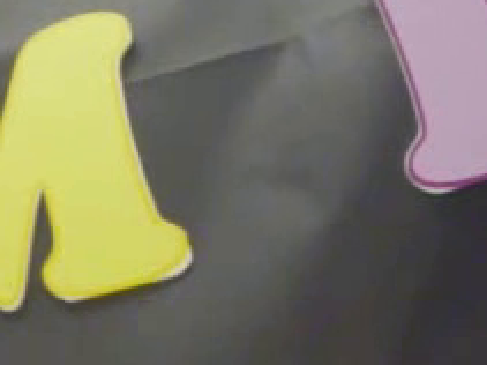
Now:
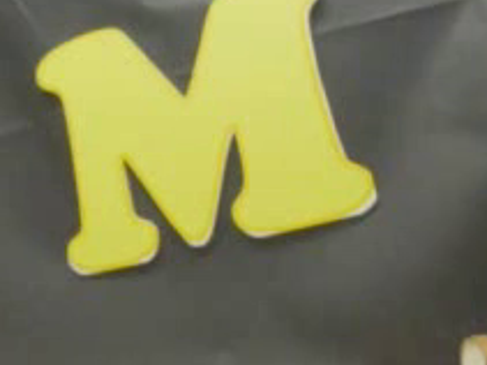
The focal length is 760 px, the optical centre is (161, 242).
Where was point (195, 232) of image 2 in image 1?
[6, 296]
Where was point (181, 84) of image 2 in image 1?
out of view
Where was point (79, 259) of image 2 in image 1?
out of view
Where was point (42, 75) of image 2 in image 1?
out of view
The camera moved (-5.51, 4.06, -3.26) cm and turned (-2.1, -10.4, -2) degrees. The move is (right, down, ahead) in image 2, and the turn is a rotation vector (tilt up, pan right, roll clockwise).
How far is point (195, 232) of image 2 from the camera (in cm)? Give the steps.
Match in image 1: (6, 296)
Lens distortion: too large to triangulate
Estimated depth ≈ 79.1 cm
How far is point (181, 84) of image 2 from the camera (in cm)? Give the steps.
Match in image 1: out of view, so can't triangulate
Estimated depth ≈ 81.5 cm
